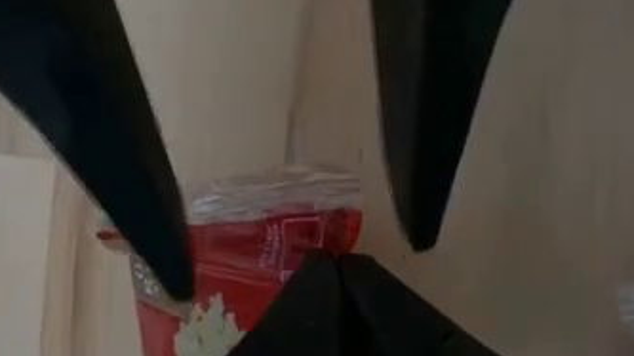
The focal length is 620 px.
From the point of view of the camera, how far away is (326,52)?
0.578 feet

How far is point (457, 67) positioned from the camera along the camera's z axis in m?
0.093

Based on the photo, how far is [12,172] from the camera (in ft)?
0.695

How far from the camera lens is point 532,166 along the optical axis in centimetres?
15.7

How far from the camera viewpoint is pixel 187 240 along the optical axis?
0.111 metres

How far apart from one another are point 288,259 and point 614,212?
3.37 inches

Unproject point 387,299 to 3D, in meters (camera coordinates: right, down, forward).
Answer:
(0.009, 0.017, 0.085)

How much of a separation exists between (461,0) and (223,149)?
0.364 ft

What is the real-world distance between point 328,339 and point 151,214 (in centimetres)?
4.5

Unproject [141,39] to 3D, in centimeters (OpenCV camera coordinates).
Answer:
(-5.7, -4.5, 19.7)

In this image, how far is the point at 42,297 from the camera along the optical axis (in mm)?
206

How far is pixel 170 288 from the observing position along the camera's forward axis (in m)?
0.112

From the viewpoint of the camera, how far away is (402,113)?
0.321 feet

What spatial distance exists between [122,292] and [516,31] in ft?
0.460

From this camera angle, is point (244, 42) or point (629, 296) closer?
point (629, 296)

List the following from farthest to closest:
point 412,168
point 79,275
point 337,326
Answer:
point 79,275
point 412,168
point 337,326

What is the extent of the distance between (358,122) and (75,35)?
98mm

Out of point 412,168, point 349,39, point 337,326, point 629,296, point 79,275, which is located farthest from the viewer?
point 79,275

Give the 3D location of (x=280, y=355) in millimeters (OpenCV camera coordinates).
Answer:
(-4, 19, 68)

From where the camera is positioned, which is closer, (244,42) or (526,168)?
(526,168)

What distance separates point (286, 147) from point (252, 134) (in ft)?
0.039

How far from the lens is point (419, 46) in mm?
89
